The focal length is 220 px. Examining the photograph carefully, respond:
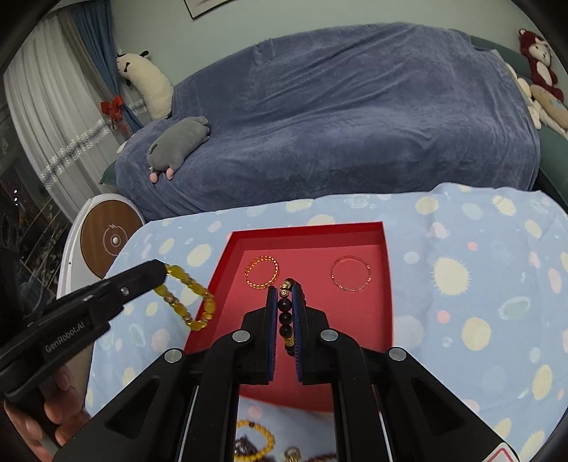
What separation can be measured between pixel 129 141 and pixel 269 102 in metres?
0.922

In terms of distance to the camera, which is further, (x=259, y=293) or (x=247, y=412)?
(x=259, y=293)

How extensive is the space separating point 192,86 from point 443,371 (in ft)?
5.842

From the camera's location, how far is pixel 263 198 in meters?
0.911

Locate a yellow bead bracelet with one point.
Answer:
(257, 439)

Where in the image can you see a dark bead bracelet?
[286, 318]

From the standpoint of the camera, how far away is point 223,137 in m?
1.119

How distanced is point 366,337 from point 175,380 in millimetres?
232

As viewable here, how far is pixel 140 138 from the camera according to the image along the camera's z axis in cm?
106.5

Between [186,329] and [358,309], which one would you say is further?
[186,329]

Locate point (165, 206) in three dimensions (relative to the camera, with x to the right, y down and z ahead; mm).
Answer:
(-637, -175, 1047)

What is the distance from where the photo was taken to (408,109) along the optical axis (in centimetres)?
73.9

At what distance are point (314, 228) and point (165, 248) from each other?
37.6cm

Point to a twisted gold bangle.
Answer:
(262,273)

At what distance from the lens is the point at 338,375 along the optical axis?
0.060 m

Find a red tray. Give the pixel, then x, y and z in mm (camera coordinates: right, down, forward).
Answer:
(309, 229), at (36, -15, 325)

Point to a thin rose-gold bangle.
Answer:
[350,273]

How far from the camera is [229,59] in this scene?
1.032 metres

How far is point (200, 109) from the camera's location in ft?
3.977

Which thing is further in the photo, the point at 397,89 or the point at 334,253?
the point at 397,89

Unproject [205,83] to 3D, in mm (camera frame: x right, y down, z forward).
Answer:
(-533, -1044, 1133)

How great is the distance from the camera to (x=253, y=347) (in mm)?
76
